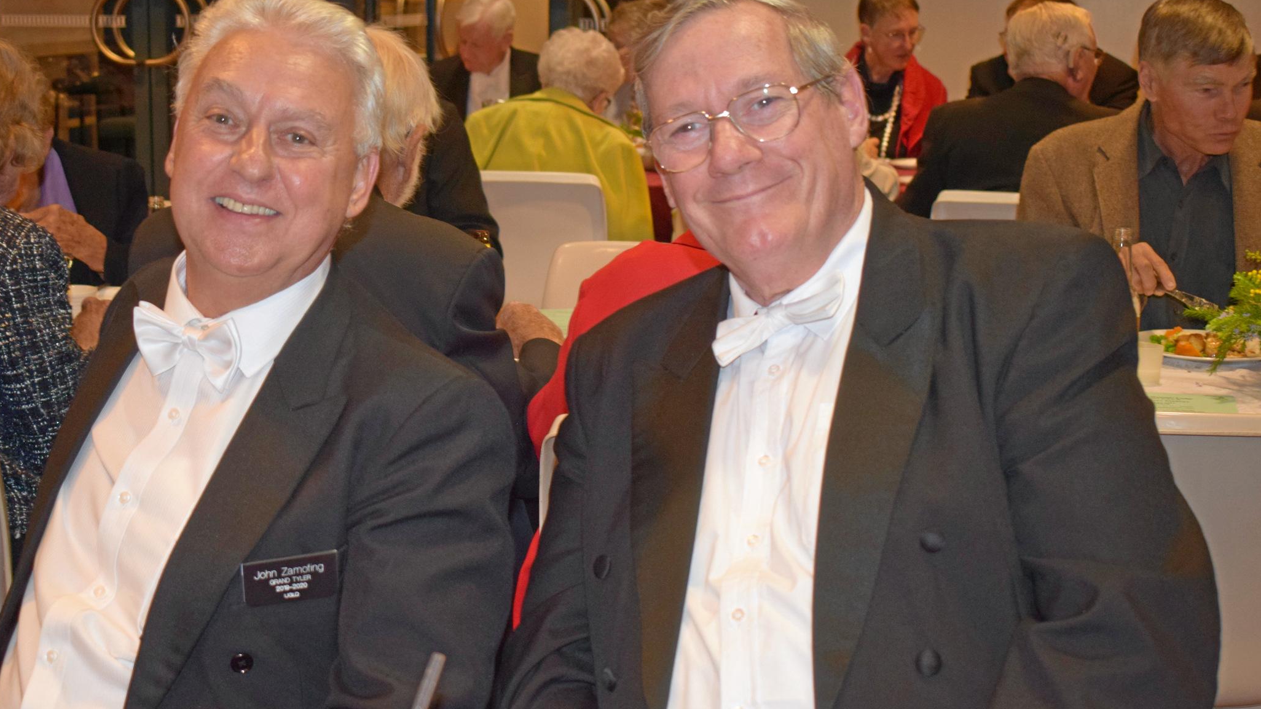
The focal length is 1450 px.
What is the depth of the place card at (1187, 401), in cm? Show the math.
Edges: (1151, 400), (1236, 405)
Physical span ≈ 15.8 cm
Span in the image = √((1236 − 1151)² + (405 − 400)²) = 85 px
Distance = focal length × physical span / span in the image = 1450 × 15.8 / 85 = 269.5 cm
